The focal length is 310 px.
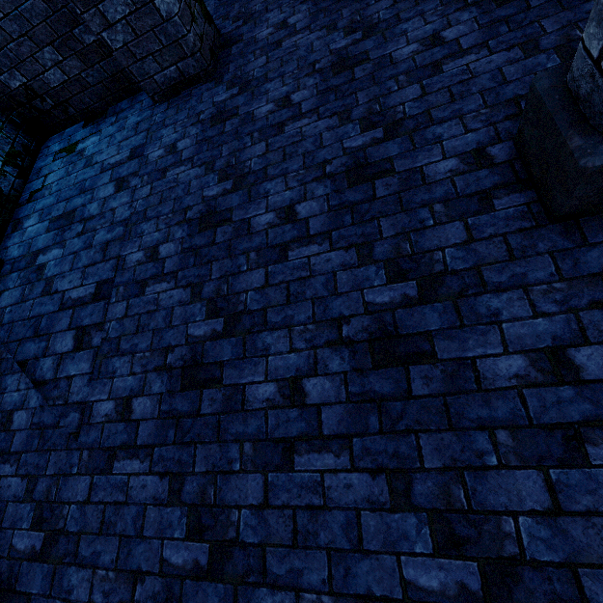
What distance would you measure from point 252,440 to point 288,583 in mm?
764

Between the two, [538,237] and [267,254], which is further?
[267,254]

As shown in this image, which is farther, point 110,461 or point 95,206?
point 95,206

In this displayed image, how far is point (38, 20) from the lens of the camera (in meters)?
3.86

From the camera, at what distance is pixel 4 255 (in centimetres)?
433

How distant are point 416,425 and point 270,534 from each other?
3.50 ft

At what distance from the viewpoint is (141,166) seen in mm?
3875

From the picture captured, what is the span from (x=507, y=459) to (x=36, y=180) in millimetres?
6757

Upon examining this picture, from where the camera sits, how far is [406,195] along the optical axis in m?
2.33

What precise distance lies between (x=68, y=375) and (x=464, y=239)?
362cm

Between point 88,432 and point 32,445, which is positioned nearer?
point 88,432

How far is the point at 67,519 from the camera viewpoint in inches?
93.0

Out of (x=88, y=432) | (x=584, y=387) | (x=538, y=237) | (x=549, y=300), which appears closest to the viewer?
(x=584, y=387)

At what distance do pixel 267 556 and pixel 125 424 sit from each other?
4.88ft

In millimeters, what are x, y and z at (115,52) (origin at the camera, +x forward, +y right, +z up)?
(3766, -2261, 3026)

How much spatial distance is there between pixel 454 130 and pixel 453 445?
2.25 meters

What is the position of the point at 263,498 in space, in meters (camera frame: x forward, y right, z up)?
(1.90, -0.23, -1.21)

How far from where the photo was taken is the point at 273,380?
2.17 m

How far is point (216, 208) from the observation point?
3.06m

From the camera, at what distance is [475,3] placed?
9.25 ft

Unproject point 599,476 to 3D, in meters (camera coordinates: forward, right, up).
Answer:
(1.41, 1.37, -0.80)

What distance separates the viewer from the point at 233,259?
2729 millimetres

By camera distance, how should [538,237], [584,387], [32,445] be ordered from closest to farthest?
1. [584,387]
2. [538,237]
3. [32,445]
